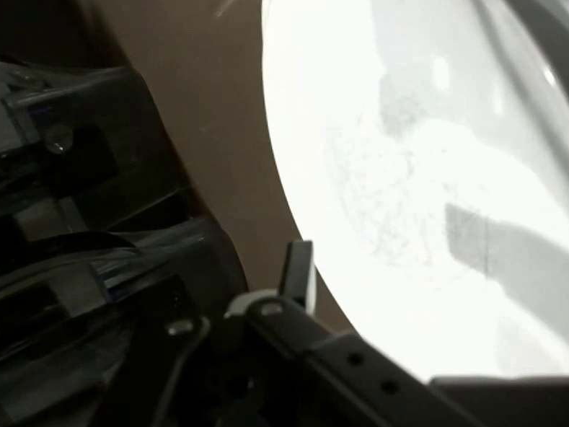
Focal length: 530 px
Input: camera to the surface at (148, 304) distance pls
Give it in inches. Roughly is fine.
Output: 22 in.
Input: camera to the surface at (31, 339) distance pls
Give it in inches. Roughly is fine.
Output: 19 in.
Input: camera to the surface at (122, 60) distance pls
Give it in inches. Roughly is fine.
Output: 24 in.
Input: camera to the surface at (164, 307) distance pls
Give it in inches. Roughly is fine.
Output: 22 in.
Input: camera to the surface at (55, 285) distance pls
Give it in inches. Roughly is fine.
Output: 20 in.
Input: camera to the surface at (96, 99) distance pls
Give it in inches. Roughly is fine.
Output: 22 in.
